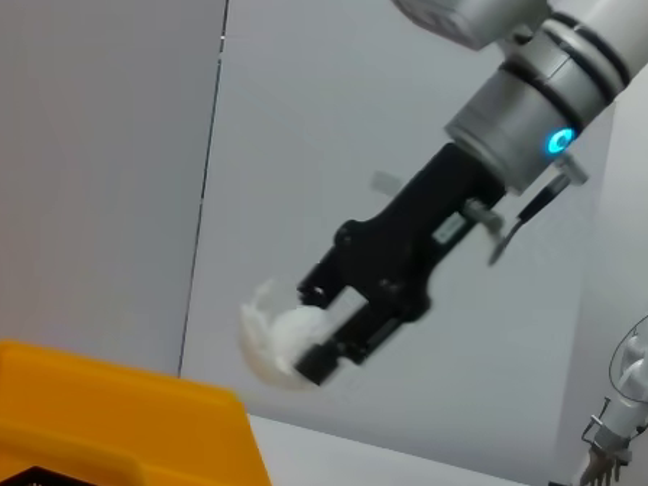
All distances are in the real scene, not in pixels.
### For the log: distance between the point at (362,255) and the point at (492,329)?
The real-world distance between the point at (362,255) and the point at (492,329) is approximately 39.6 centimetres.

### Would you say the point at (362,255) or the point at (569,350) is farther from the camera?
Looking at the point at (362,255) and the point at (569,350), the one further back is the point at (569,350).

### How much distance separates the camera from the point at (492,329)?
The depth of the point at (492,329) is 90.0 centimetres.

